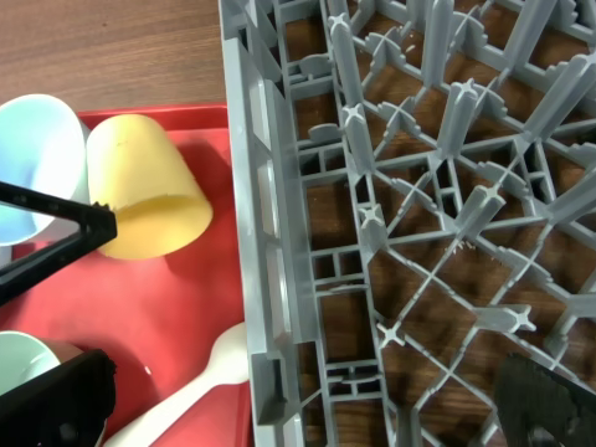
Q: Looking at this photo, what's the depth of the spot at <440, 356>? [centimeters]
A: About 25.1 centimeters.
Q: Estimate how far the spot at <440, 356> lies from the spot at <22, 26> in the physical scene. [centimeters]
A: Around 49.1 centimeters.
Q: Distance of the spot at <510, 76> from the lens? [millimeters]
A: It's 269 millimeters away.
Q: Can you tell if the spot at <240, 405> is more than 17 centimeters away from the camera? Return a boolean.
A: true
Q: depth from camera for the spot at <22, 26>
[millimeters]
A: Estimated at 408 millimeters.
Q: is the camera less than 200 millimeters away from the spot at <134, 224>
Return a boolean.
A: false
